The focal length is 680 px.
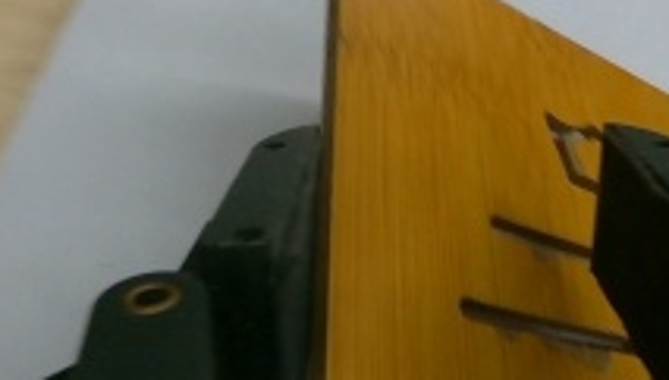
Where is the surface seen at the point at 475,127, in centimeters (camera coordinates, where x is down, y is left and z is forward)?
(-1.1, -2.4, 11.4)

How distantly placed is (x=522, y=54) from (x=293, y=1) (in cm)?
6.4

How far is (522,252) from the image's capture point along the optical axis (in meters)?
0.10

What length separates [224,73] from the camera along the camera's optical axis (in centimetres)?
15.8

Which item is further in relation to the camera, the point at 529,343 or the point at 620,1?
the point at 620,1

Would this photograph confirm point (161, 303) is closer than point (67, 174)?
Yes

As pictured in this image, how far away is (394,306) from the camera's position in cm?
8.7

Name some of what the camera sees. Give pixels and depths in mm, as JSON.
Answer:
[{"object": "coaster", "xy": [497, 271], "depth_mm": 97}]

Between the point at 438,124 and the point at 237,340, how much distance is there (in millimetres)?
50

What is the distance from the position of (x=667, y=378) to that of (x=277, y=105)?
0.336 ft

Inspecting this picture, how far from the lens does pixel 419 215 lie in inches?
3.73

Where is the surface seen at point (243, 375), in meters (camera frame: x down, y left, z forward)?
(0.019, 0.009, 0.075)

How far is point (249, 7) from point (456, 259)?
0.329 ft

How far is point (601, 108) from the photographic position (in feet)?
0.48

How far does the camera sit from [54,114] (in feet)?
0.47

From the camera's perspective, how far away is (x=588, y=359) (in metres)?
0.10

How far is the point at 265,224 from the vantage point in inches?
2.97

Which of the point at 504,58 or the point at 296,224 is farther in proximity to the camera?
the point at 504,58
